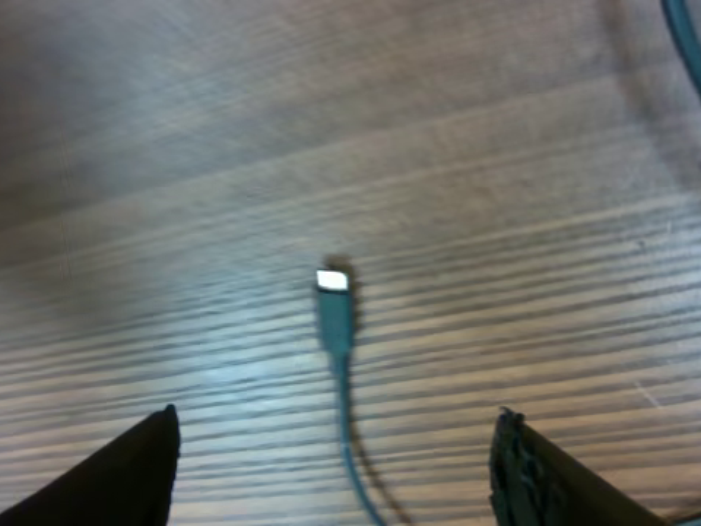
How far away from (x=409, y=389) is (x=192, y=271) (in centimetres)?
8.6

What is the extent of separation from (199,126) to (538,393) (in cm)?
14.0

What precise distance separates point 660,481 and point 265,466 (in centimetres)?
15.1

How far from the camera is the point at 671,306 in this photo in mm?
144

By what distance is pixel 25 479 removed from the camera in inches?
8.61

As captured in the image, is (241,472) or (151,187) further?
(241,472)

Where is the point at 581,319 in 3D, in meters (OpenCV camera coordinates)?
(0.072, 0.018, 0.149)

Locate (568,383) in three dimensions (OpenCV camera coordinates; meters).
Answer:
(0.073, 0.040, 0.161)

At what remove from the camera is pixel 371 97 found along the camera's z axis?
0.412ft

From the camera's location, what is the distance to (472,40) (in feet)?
0.385

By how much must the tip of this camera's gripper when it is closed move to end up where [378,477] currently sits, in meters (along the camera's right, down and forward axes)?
(0.015, 0.052, 0.096)

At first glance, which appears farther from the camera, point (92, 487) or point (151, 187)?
point (151, 187)

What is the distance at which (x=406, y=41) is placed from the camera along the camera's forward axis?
0.119 metres

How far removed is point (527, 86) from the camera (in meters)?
0.121

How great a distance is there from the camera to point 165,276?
6.22 inches

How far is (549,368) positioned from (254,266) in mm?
103

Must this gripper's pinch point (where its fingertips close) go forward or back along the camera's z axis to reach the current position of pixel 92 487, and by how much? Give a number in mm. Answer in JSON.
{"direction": "back", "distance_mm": 33}

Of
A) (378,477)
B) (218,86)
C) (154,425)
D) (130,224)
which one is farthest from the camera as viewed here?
(378,477)

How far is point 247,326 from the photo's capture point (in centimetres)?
16.4

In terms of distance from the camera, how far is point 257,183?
0.458 ft

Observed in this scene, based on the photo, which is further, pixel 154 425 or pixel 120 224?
pixel 120 224

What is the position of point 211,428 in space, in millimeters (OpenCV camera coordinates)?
(-56, 67, 189)

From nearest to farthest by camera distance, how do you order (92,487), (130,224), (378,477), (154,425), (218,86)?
(92,487)
(154,425)
(218,86)
(130,224)
(378,477)

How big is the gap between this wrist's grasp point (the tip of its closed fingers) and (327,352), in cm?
7.0

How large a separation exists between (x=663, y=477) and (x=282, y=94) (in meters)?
0.188

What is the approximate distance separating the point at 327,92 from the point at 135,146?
6.0cm

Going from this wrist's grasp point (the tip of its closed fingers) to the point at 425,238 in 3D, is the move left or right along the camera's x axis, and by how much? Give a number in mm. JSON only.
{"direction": "right", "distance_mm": 26}
